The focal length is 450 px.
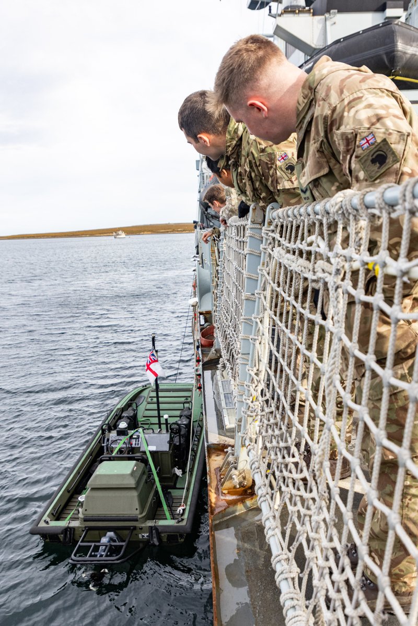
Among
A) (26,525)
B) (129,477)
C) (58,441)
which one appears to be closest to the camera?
(129,477)

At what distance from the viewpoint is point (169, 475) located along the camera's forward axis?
10031 mm

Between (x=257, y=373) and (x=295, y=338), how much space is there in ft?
3.61

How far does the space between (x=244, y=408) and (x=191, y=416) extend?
8161 millimetres

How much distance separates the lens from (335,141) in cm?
187

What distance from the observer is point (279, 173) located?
3.22 m

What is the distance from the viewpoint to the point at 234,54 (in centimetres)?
223

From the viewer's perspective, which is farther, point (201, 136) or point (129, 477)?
point (129, 477)

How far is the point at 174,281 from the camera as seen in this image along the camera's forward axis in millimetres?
57406

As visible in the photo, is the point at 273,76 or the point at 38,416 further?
the point at 38,416

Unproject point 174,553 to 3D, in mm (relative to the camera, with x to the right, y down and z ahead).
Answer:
(-771, 5338, 9984)

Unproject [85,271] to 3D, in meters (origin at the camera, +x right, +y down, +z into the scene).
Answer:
(-20.99, -7.06, 76.44)

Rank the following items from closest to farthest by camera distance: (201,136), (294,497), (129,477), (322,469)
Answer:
(322,469)
(294,497)
(201,136)
(129,477)

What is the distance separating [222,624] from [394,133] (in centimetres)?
265

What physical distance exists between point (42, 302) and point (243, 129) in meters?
44.4

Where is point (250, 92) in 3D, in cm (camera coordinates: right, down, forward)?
(21, -109, 223)

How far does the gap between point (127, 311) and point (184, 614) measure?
31.1 meters

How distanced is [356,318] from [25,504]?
13.2m

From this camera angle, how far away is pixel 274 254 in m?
2.75

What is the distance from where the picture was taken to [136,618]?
8.47 meters

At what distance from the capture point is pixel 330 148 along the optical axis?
1.99m

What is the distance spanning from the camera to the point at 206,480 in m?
11.8

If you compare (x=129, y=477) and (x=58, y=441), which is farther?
(x=58, y=441)
